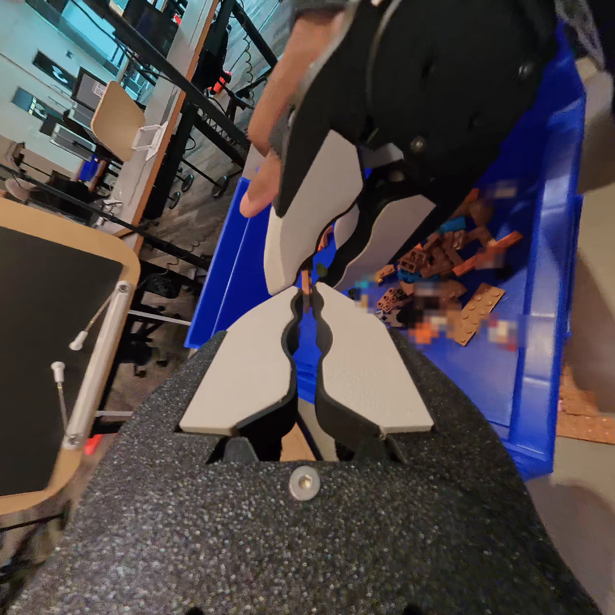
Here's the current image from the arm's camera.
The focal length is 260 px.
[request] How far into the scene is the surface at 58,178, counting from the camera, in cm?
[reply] Looks like 263.9 cm.
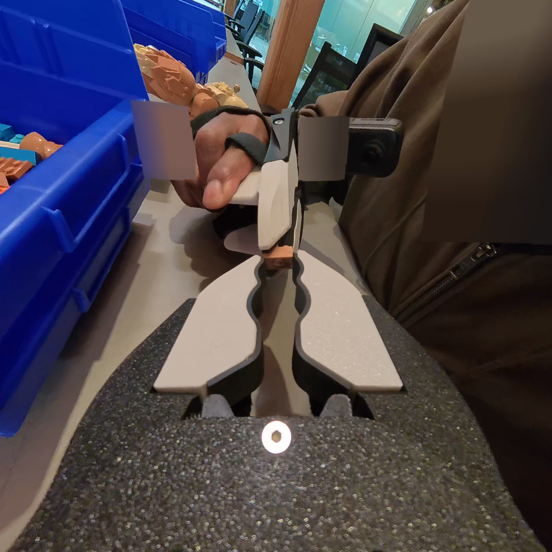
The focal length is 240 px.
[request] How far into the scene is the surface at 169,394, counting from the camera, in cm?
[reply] Looks like 6.3 cm.
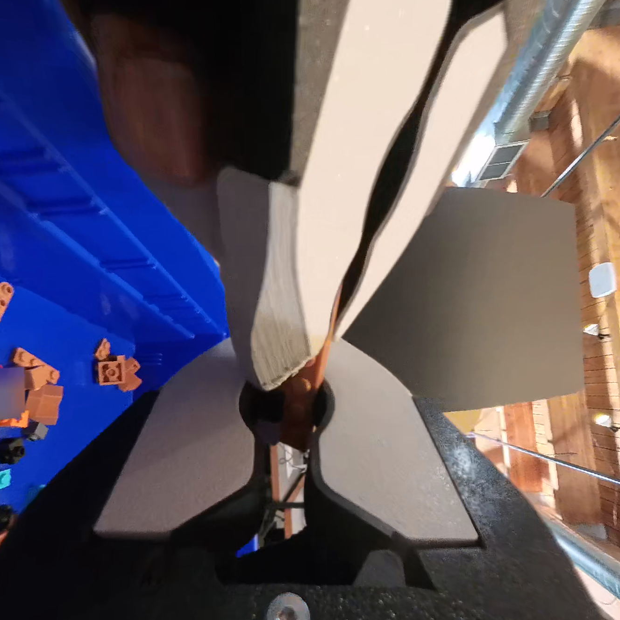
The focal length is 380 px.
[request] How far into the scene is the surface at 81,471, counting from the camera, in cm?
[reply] Looks like 6.7 cm.
